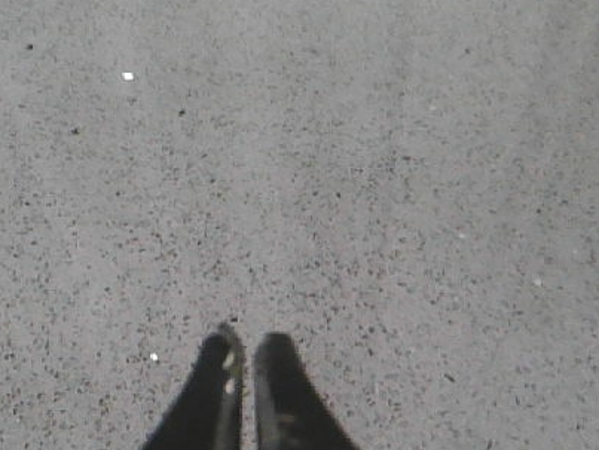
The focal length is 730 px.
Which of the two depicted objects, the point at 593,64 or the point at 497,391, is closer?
the point at 497,391

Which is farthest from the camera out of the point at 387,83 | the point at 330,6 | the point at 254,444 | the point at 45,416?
the point at 330,6

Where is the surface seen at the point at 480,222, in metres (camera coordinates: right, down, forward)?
(0.084, -0.002, 0.347)

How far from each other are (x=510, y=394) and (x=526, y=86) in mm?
189

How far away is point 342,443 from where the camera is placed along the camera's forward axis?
0.085 metres

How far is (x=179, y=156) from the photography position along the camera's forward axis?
0.379 metres

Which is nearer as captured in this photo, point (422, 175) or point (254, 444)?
point (254, 444)

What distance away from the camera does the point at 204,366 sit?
9.9 centimetres

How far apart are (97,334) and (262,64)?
198mm

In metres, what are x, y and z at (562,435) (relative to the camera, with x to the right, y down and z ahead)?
(0.095, 0.076, 0.281)

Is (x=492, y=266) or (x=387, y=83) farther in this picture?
(x=387, y=83)

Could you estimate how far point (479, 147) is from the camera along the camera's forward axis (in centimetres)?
38.0

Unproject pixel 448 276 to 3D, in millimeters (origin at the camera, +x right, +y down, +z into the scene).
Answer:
(65, 22, 327)

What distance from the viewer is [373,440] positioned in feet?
0.916

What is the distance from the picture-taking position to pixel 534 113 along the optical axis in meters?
0.396

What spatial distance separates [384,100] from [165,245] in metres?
0.151

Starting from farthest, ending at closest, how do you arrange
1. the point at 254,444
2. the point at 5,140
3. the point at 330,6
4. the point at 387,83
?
the point at 330,6 > the point at 387,83 > the point at 5,140 > the point at 254,444

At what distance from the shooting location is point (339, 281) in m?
0.325

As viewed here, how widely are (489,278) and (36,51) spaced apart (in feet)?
0.994

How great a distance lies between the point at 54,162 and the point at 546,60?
28.1 cm

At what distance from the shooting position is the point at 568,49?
16.95 inches

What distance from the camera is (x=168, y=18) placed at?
18.23 inches

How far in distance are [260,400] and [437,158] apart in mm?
297
